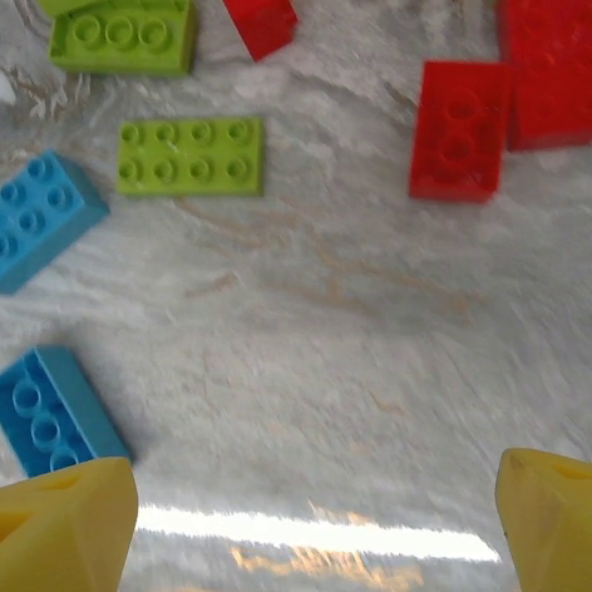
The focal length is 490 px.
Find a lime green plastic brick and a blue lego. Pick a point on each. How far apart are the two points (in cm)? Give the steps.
Lime green plastic brick: at (134, 33), depth ≈ 21.4 cm
Blue lego: at (50, 203), depth ≈ 20.2 cm
Gap in the image plane ≈ 8.3 cm
Depth gap = 21.4 - 20.2 = 1.2 cm
Total distance = √(gap in the image plane² + depth gap²) = √(8.3² + 1.2²) = 8.4 cm
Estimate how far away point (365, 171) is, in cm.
20.5
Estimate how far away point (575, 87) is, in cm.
17.5
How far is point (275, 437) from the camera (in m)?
0.204
